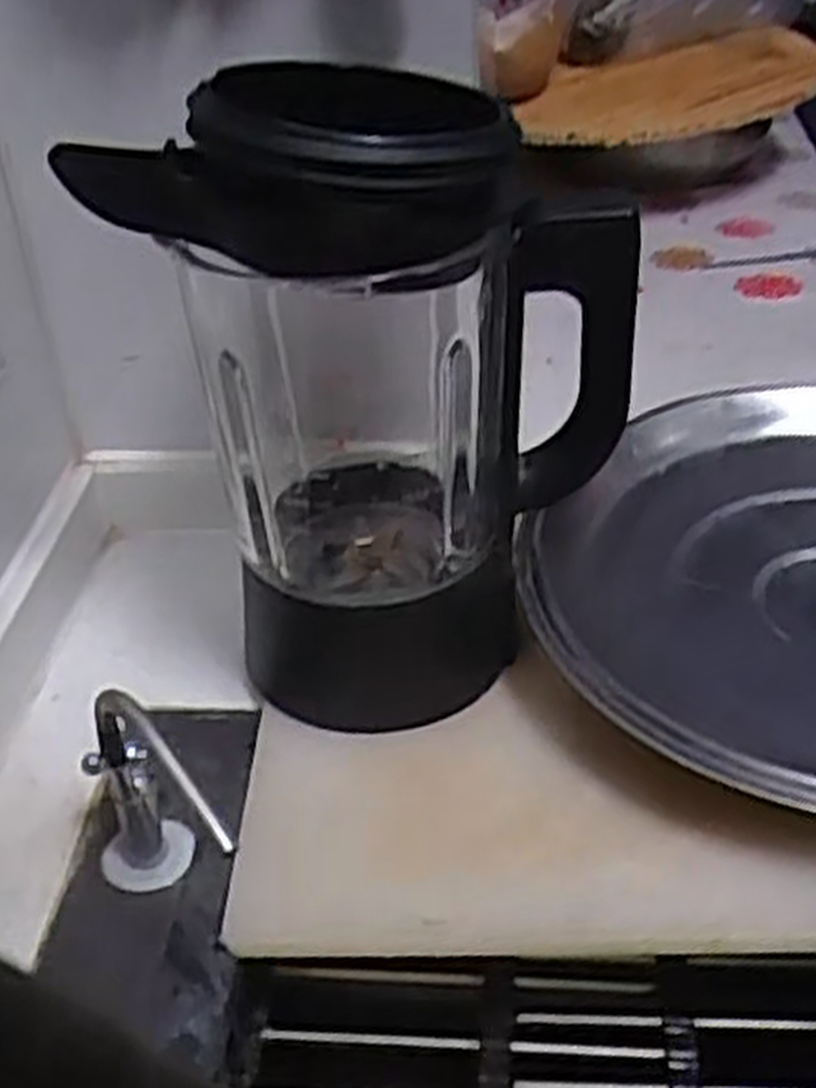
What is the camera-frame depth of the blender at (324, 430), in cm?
59.3
